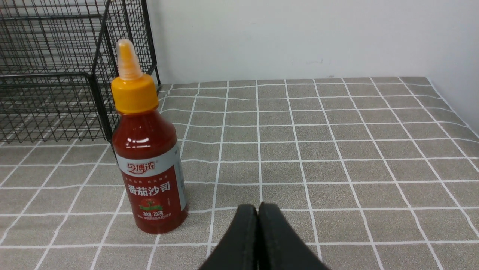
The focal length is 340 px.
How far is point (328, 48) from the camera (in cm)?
56.3
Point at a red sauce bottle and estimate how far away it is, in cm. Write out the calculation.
Location: (145, 146)
Edges: (112, 144), (174, 127)
Apparent size = sqrt((174 - 112)^2 + (144 - 127)^2) = 64 px
Real size ≈ 5.1 cm
Depth = focal length * real size / apparent size = 340 * 5.1 / 64 = 27.1 cm
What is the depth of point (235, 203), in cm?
35.5
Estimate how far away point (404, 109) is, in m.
0.505
